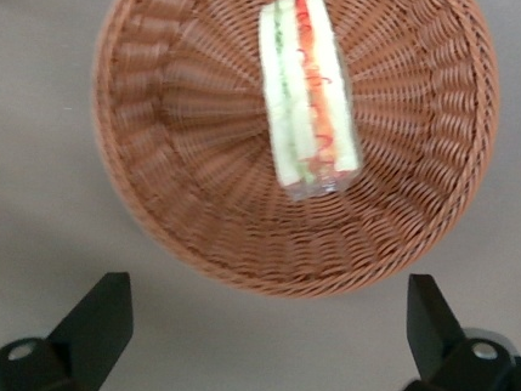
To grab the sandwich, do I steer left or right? Looks like right.
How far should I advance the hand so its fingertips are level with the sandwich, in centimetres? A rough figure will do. 13 cm.
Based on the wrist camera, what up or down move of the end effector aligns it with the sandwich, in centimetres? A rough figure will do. Moving 5 cm up aligns it.
